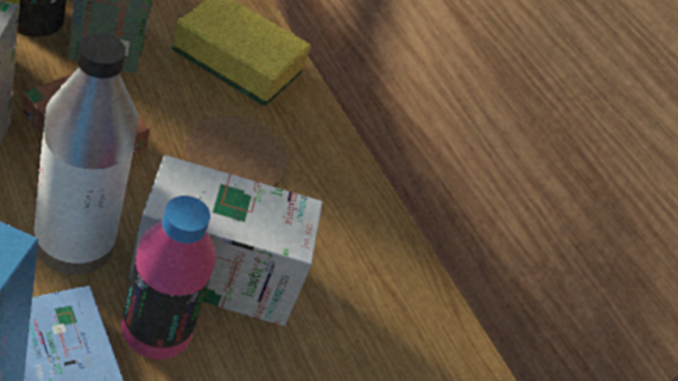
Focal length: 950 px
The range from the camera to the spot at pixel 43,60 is 85.8 centimetres.
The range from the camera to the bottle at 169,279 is 61.9 centimetres.
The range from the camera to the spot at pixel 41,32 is 87.5 centimetres.
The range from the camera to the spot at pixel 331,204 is 84.1 centimetres.
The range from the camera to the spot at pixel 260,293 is 71.4 centimetres.
